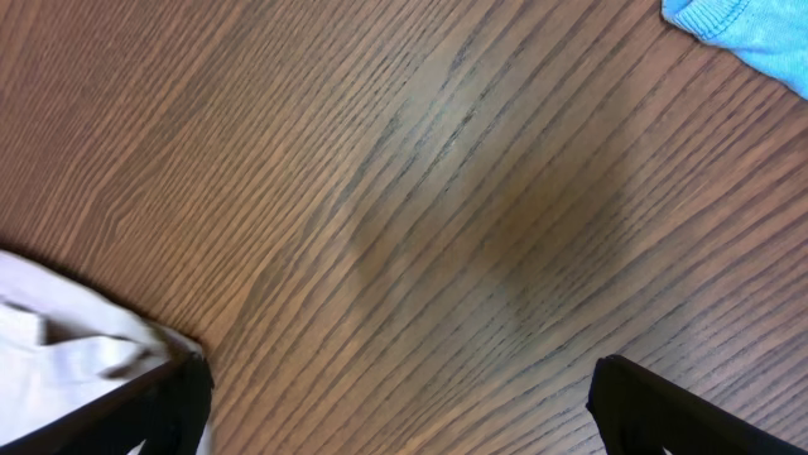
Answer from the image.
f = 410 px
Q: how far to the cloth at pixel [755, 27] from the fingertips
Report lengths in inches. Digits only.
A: 7.3
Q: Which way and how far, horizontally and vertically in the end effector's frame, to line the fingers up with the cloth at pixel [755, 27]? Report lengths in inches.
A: 5.3 right, 3.0 up
